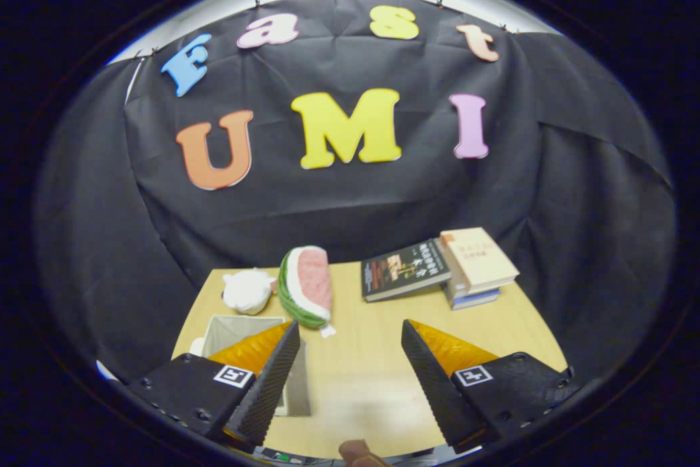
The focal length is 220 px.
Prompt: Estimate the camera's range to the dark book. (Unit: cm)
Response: It's roughly 63 cm from the lens.

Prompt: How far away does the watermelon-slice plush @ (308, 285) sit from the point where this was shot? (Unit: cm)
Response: 53 cm.

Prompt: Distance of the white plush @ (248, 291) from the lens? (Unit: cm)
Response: I'd say 54 cm.

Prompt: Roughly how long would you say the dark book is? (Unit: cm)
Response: 26 cm.

